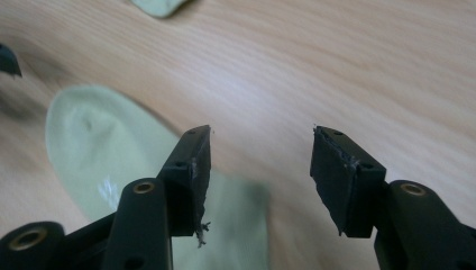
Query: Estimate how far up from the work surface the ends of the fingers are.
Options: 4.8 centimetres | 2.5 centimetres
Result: 4.8 centimetres
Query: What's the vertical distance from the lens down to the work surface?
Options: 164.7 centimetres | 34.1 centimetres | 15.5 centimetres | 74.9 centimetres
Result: 15.5 centimetres
